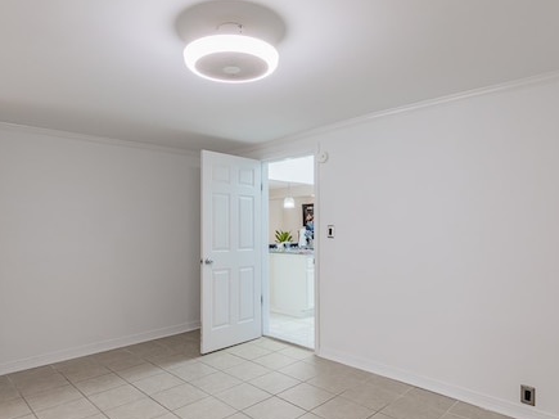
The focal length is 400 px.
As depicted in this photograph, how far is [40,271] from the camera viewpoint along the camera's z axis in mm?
3809

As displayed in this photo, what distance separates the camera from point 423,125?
3.20 m

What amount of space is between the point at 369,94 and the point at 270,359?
2.61 meters

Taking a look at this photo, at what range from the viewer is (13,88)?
272cm

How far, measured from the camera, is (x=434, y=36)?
2053 mm

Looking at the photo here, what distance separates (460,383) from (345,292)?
1176 millimetres

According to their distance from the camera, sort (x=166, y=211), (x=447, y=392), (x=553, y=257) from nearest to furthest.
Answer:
(x=553, y=257) < (x=447, y=392) < (x=166, y=211)

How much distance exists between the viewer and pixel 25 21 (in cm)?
184

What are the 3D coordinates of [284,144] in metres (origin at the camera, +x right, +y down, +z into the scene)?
(0.05, -0.71, 4.36)

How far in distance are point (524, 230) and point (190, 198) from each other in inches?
145

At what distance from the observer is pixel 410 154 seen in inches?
129

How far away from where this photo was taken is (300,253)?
18.8 ft

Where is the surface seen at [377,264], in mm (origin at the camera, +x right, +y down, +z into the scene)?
(852, 477, 3488)

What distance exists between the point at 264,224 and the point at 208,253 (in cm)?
88

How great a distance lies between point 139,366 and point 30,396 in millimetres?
891

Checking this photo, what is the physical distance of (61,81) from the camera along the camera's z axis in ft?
8.61

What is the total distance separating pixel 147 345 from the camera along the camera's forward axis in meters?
4.38

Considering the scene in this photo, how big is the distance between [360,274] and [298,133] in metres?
1.56

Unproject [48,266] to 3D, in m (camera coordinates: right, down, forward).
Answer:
(-2.27, 0.56, 3.86)

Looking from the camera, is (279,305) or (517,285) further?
(279,305)

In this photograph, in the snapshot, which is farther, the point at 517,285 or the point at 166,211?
the point at 166,211

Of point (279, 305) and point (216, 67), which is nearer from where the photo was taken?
point (216, 67)

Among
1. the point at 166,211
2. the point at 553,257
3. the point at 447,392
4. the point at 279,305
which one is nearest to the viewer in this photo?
the point at 553,257
